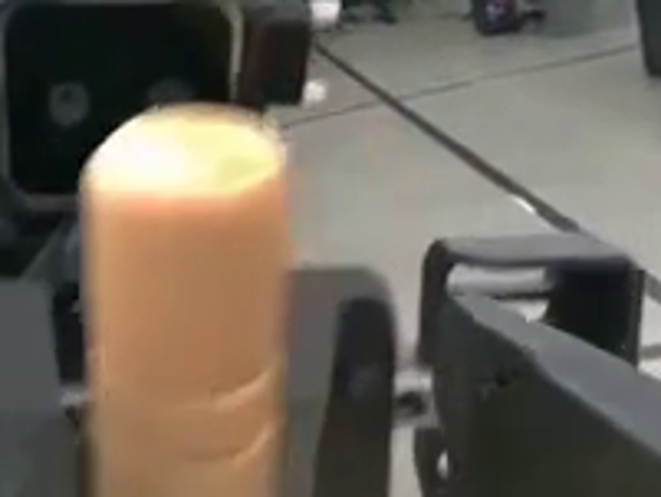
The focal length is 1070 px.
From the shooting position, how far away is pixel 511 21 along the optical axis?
6906 millimetres

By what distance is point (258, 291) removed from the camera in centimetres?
9.3

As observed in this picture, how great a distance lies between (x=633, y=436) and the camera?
83 millimetres

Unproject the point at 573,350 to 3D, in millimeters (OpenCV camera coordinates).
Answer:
(20, 8, 98)

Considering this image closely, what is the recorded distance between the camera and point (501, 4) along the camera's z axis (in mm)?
6813

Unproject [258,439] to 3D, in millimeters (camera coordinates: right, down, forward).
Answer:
(-7, 17, 101)

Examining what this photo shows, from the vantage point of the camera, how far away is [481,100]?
5670 mm

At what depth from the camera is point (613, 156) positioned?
449.0 cm

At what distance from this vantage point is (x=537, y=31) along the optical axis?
22.520 feet

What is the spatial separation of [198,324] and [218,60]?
11.2cm

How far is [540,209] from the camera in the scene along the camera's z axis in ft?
13.43

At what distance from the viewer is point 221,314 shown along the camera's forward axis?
9.3 centimetres

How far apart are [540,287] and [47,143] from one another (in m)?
0.10

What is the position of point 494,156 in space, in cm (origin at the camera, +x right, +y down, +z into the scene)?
(67.1, -40.0, 477.6)

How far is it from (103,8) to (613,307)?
0.11 m

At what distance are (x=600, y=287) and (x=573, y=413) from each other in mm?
123

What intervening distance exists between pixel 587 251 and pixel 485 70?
6.13 m

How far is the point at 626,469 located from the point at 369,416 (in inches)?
3.68
